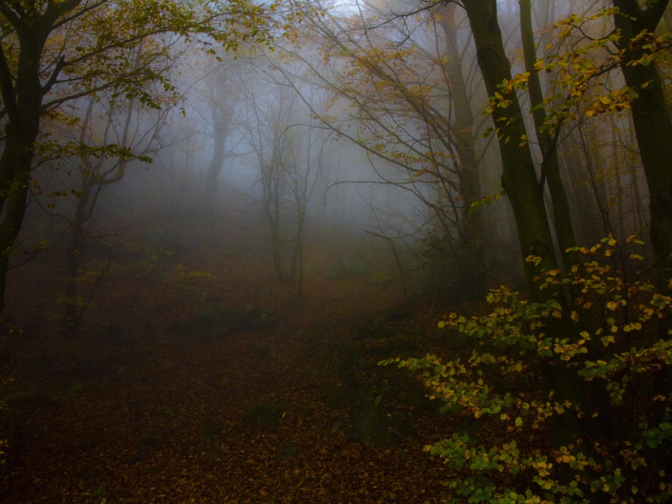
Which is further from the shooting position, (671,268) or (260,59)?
(260,59)

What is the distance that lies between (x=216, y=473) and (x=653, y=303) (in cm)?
570

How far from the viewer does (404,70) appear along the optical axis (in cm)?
1031

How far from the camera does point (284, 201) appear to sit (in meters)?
17.4

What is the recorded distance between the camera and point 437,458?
200 inches

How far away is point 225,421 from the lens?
23.3 ft

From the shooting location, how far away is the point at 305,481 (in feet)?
17.0

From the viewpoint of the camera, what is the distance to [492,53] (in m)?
4.57

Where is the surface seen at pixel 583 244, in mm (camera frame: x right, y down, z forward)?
(6568, -209, 10271)

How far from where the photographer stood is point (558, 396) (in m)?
3.92

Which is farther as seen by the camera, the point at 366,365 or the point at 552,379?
the point at 366,365

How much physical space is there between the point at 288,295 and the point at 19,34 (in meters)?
10.7

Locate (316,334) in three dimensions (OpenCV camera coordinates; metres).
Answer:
(-0.54, 2.35, 10.93)

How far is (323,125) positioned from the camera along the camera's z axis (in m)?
19.2

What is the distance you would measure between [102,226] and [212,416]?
14158 mm

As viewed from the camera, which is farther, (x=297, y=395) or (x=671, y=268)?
(x=297, y=395)

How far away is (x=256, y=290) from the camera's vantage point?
1496cm

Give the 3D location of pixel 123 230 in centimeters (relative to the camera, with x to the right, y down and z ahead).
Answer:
(-975, -96, 1758)

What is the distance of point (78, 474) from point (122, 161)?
5756 mm

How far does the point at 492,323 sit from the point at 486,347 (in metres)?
3.75

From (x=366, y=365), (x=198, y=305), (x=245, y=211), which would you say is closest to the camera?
(x=366, y=365)

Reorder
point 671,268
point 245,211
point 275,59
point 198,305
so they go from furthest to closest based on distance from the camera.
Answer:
point 245,211, point 275,59, point 198,305, point 671,268

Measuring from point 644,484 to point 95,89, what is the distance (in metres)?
9.07
